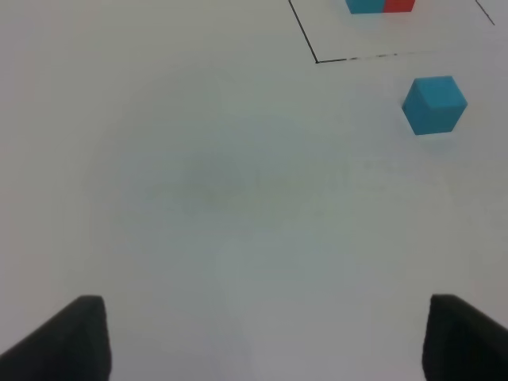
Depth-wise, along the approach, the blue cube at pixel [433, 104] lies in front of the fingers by 337 mm.
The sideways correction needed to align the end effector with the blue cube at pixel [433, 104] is 159 mm to the right.
